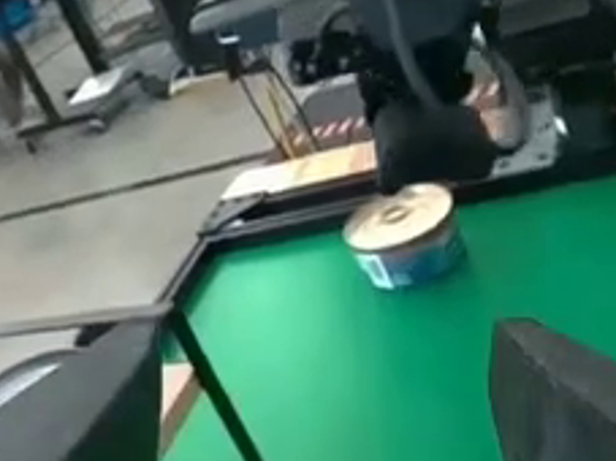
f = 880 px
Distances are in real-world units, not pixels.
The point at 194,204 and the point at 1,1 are 2.18 m apart.
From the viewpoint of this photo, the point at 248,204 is 0.88 m away.
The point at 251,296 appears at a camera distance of 0.75 m.
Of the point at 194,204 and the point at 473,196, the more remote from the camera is the point at 194,204.
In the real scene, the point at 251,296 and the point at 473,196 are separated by 0.20 m, point to point.
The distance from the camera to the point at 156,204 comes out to 3.37 m.
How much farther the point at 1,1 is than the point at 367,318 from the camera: 3.94 m.
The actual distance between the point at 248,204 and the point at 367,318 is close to 0.26 m.
